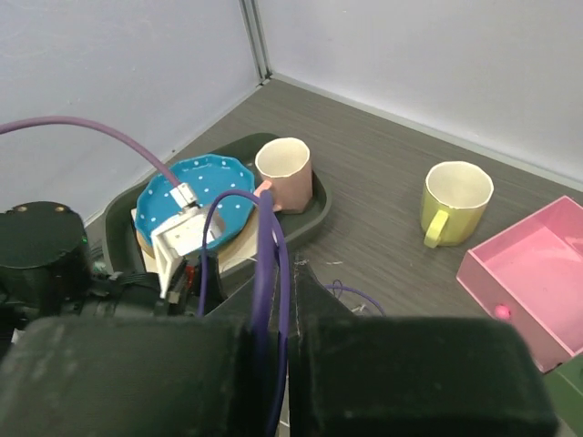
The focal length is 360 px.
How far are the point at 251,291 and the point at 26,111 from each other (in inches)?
25.80

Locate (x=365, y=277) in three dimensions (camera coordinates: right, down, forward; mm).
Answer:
(107, 87, 523)

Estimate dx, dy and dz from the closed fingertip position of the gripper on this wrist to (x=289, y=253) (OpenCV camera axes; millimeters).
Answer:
(-3, 38, 410)

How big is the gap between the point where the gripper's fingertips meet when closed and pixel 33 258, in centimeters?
17.0

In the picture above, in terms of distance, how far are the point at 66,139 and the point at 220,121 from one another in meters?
0.302

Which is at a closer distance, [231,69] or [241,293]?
[241,293]

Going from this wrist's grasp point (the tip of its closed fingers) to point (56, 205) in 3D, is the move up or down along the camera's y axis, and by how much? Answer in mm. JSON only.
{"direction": "up", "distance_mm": 27}

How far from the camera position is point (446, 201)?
0.515 meters

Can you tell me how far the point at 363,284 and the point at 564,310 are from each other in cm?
25.3

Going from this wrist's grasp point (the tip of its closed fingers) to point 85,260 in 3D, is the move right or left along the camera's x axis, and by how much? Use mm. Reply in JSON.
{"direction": "left", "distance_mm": 139}

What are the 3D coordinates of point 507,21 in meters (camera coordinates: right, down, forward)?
(0.302, -0.276, 0.496)

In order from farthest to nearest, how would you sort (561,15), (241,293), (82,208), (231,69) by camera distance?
1. (231,69)
2. (82,208)
3. (561,15)
4. (241,293)

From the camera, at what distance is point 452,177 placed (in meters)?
0.492

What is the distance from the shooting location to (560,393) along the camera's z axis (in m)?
0.370

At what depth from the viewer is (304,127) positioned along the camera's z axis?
74.3cm

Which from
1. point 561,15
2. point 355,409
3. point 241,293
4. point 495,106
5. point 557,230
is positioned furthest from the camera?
point 495,106

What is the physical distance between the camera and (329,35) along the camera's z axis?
0.716 metres

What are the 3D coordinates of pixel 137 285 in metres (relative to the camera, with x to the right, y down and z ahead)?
(-0.126, 0.054, 0.287)

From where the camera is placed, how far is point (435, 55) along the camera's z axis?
600 millimetres

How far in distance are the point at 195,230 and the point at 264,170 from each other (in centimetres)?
28.0

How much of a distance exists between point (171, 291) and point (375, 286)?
0.325 metres

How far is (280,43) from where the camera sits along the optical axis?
82.4 centimetres

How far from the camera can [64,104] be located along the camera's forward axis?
603 mm

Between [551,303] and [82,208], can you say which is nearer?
[551,303]

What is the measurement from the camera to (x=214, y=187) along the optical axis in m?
0.587

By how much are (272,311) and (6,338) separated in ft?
0.894
